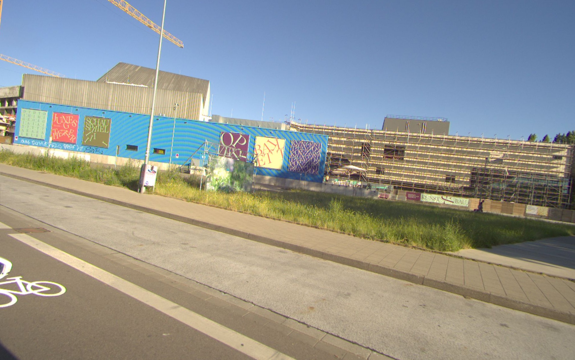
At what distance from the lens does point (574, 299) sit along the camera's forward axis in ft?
16.5

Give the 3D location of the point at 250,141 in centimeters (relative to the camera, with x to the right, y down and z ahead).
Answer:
(-568, -656, 4346)

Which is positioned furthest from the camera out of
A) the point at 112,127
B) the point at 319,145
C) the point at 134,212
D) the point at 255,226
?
the point at 112,127

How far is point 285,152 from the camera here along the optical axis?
43.0m

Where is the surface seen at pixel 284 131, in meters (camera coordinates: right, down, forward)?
(-0.59, -7.90, 42.96)

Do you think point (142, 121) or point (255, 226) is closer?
point (255, 226)

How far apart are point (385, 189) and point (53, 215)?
74.0m

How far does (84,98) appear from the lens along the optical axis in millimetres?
66488

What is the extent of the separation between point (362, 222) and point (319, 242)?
105 inches

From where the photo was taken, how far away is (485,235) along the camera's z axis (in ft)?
33.3

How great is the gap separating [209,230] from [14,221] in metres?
4.20

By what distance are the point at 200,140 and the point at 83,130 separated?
18698mm

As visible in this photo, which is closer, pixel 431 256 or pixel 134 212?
pixel 431 256

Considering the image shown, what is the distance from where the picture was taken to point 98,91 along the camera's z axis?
217ft

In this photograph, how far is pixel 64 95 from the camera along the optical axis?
66845 millimetres

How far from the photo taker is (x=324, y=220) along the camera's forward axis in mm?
10157

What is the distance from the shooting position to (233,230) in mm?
7576

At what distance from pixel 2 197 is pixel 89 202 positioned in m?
2.28

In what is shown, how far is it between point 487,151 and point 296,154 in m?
64.5

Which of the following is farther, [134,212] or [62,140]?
[62,140]

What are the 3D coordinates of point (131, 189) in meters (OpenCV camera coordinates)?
(-7.44, 0.05, 14.01)

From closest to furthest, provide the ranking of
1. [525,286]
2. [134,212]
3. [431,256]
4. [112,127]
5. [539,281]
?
[525,286] → [539,281] → [431,256] → [134,212] → [112,127]

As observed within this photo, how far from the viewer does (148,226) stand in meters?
7.62
